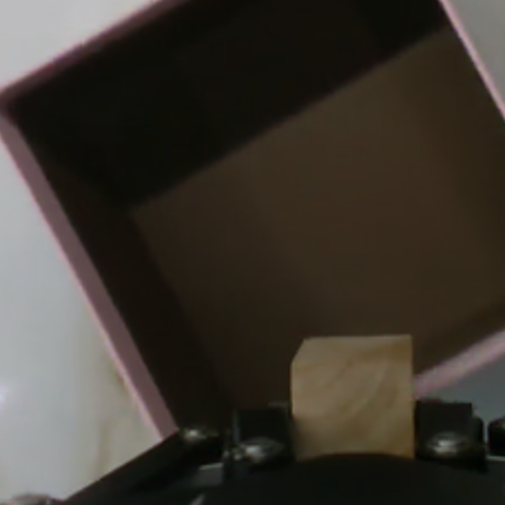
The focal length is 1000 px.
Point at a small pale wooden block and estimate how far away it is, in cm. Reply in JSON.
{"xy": [351, 393], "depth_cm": 14.4}
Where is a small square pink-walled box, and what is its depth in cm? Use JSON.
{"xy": [63, 229], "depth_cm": 31.7}
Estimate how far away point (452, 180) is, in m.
0.36
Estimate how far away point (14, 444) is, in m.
0.38
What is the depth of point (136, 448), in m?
0.38
